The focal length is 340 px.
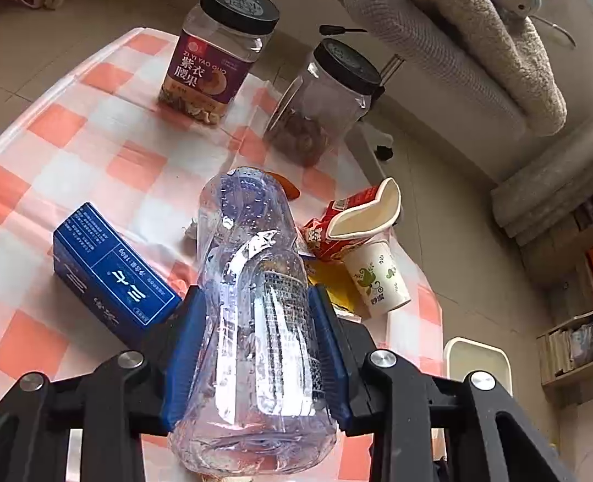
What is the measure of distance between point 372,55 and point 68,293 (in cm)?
128.5

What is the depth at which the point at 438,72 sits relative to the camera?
1.456 feet

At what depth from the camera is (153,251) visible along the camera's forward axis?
0.301m

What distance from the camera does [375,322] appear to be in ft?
1.322

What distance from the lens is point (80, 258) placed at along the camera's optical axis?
0.209 m

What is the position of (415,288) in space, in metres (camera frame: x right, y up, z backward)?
(0.176, -0.072, -0.478)

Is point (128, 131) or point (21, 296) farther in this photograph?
point (128, 131)

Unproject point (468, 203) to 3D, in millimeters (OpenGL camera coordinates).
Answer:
(783, 154, -1391)

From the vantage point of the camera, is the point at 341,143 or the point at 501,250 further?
the point at 501,250

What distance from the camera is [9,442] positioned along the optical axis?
0.141ft

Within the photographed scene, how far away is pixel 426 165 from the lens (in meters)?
1.329

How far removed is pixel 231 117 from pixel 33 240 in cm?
30.9

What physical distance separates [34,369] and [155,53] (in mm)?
466

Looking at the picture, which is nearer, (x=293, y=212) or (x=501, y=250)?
(x=293, y=212)

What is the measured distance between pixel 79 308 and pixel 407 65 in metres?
1.334

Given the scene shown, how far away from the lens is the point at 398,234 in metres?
0.978

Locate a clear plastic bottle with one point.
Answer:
(253, 288)

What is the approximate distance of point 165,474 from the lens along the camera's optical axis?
0.697 feet
